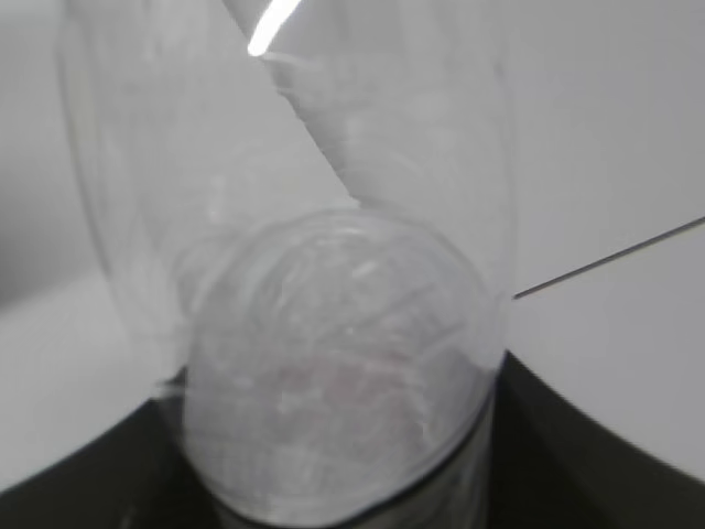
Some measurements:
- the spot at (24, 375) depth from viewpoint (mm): 238
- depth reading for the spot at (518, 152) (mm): 326
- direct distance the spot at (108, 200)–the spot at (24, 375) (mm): 97
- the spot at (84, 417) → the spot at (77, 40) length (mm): 214
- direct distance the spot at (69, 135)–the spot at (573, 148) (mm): 277
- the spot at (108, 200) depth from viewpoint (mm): 290
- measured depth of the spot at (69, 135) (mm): 295
